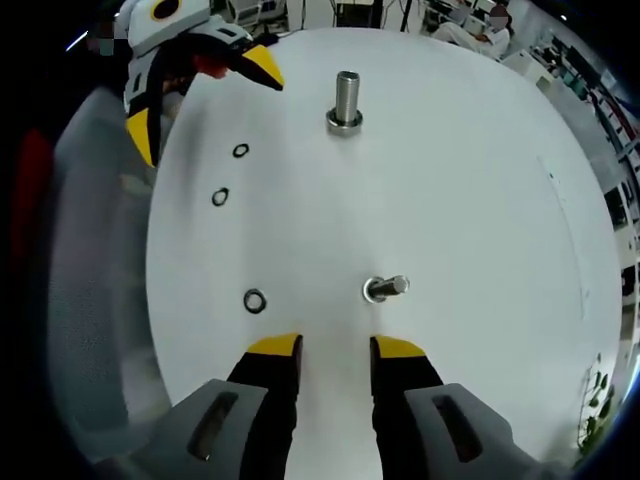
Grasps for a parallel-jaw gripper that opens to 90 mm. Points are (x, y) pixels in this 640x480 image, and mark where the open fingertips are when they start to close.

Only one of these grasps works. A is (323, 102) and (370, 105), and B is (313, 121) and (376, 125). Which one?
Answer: A

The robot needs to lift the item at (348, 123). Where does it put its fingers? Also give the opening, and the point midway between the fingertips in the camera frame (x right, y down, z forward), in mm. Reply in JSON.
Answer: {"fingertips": [[318, 101], [375, 108]], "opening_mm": 52, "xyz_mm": [17, -126, 159]}

